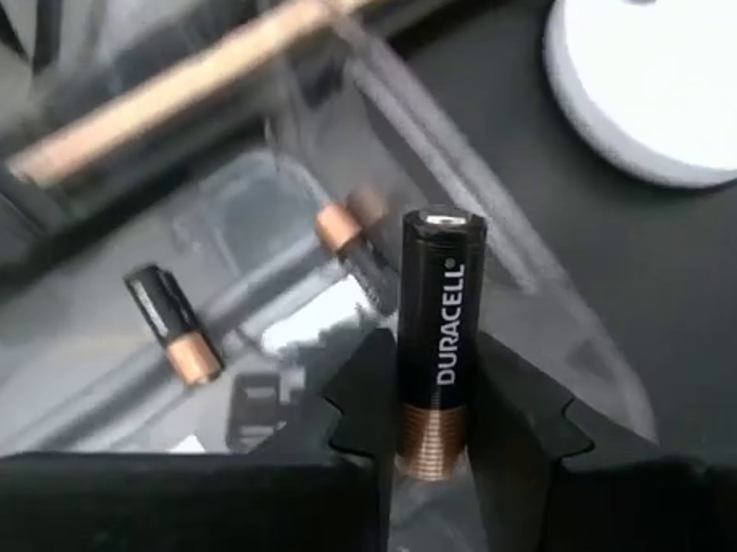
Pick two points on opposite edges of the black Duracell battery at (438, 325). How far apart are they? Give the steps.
True size ~ 4.7 cm
Opposite edges: (430, 480), (445, 207)
Apparent size = sqrt((445 - 430)**2 + (480 - 207)**2) = 273 px
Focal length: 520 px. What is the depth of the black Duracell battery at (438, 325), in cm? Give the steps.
Distance from the camera = focal length * true size / apparent size = 520 * 4.7 / 273 = 9.0 cm
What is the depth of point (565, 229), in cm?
24.5
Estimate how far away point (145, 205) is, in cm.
22.7
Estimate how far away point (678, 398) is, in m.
0.23
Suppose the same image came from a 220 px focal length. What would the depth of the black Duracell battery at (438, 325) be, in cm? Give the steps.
Distance from the camera = focal length * true size / apparent size = 220 * 4.7 / 273 = 3.8 cm
